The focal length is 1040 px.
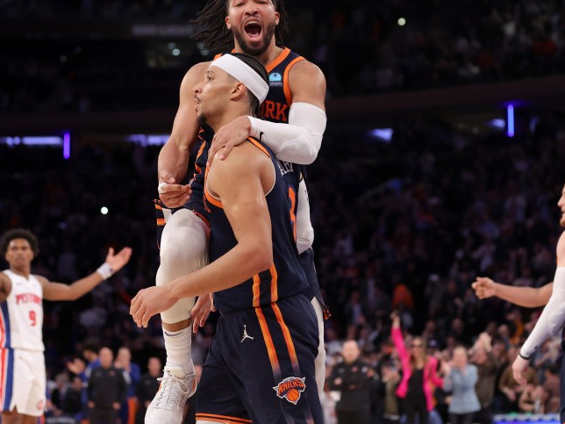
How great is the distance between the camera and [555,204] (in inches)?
782

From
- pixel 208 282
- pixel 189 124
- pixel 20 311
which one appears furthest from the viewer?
pixel 20 311

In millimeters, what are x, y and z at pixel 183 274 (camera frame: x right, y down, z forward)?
(-441, 279, 4666)

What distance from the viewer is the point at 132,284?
2335cm

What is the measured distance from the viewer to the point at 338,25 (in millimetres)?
27392

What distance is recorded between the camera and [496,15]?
23.8m

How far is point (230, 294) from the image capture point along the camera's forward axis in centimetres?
464

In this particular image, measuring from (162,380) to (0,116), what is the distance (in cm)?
2450

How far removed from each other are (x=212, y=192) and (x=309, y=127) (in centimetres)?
74

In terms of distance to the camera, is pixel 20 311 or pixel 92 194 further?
pixel 92 194

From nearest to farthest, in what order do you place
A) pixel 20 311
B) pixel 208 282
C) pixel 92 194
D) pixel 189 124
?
pixel 208 282 → pixel 189 124 → pixel 20 311 → pixel 92 194

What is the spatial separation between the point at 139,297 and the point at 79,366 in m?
14.0

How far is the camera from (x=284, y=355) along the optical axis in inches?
178

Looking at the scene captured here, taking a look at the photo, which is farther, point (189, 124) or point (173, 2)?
point (173, 2)

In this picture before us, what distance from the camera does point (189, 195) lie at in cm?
489

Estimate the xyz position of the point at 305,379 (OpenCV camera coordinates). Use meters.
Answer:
(0.10, 0.73, 4.55)

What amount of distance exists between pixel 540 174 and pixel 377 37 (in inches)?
282

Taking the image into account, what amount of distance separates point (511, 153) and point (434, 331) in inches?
222

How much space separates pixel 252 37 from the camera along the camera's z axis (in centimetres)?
536

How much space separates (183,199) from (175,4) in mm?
26729

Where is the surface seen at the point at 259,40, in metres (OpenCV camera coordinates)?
(-0.12, -0.88, 5.36)

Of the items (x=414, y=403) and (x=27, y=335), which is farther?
(x=414, y=403)

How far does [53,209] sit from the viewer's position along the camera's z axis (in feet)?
85.8
